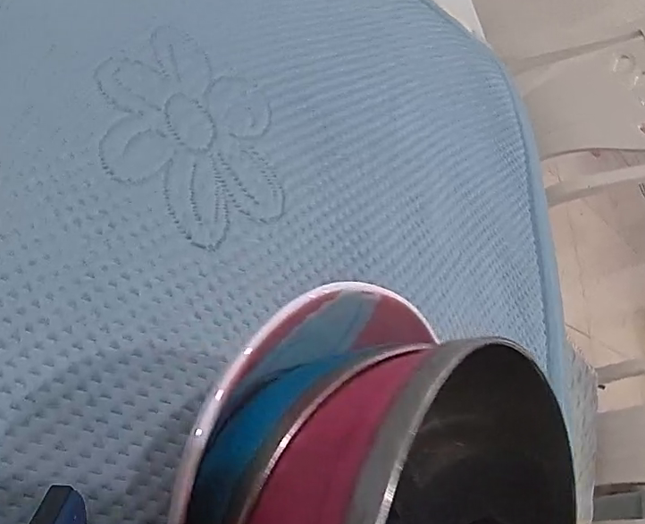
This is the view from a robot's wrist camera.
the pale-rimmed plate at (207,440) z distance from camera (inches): 4.4
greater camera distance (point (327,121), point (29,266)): point (327,121)
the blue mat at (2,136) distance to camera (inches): 6.6
